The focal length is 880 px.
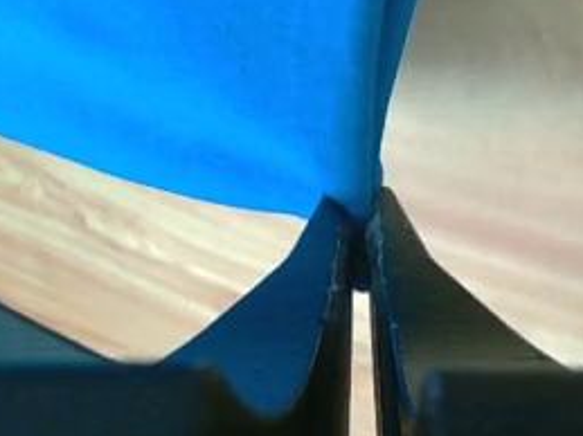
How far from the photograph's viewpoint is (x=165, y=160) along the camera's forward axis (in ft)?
0.715

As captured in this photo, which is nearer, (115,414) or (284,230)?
(115,414)

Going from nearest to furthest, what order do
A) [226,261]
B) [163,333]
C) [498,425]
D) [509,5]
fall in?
[498,425] → [509,5] → [226,261] → [163,333]

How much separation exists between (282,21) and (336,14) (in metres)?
0.014

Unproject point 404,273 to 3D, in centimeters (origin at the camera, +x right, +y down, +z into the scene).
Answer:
(1.4, 0.6, 10.6)

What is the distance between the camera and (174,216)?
0.884 ft

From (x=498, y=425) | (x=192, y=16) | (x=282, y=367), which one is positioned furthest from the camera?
(x=192, y=16)

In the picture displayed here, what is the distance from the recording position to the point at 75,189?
295 millimetres

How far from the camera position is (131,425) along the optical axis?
0.035 metres

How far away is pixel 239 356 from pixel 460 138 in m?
0.112

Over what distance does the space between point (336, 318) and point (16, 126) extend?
0.181 metres

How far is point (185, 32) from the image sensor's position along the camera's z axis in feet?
0.626

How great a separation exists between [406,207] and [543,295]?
0.121 feet

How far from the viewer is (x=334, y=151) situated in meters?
0.176

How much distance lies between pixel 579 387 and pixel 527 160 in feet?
0.482

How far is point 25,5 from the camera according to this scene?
219mm

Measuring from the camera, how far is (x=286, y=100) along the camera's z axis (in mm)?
182

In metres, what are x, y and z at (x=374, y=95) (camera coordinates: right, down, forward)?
(0.016, -0.023, 0.165)

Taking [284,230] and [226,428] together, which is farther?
[284,230]

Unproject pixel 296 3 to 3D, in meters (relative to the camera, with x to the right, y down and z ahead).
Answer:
(0.001, -0.042, 0.169)

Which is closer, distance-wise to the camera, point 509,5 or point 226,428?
point 226,428

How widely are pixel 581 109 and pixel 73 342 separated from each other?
261 millimetres

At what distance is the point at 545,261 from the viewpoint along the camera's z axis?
189mm
